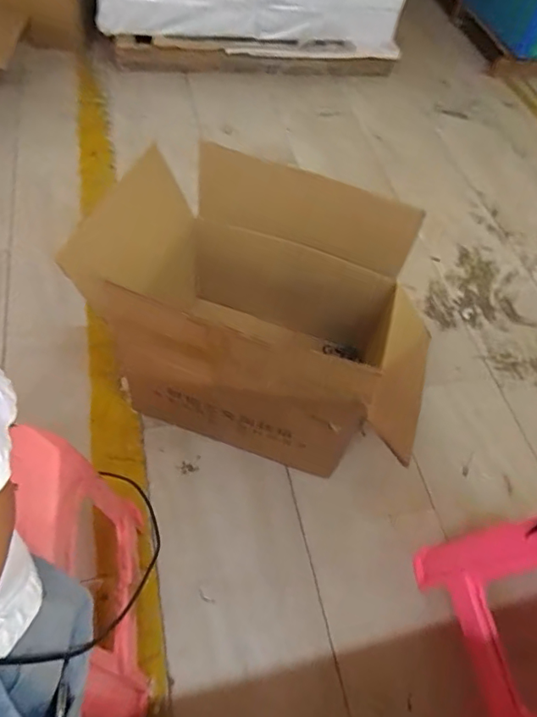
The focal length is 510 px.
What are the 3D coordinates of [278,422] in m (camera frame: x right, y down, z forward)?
(0.018, 0.119, 0.950)

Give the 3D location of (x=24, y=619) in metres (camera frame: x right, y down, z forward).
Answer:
(-0.201, 0.215, 0.420)

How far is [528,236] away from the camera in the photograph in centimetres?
158.9

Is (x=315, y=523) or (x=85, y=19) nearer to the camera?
(x=315, y=523)

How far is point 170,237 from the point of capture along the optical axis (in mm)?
1220

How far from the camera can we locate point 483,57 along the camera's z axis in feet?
7.359

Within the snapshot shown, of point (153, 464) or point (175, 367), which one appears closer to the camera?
point (175, 367)

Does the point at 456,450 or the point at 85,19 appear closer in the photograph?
the point at 456,450

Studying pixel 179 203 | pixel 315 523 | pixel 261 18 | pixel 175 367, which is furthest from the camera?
pixel 261 18

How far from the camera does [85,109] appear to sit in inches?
73.89

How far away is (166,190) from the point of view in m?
1.128

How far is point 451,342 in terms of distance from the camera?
1.348 meters

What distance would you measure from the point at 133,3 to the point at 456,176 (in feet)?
4.456

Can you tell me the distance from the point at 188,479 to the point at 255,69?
1712mm

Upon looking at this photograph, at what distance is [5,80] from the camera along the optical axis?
6.416 feet

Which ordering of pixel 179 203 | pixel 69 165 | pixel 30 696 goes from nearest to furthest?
pixel 30 696
pixel 179 203
pixel 69 165

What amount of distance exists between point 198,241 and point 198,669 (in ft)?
2.868

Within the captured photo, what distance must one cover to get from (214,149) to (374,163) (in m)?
0.935

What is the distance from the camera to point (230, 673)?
88.4 cm

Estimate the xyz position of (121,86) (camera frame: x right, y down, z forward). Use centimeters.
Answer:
(-54.5, -100.9, 189.8)

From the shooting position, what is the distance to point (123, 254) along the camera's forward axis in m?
1.273

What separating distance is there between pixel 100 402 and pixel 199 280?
38.1 centimetres

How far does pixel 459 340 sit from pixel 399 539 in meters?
0.579
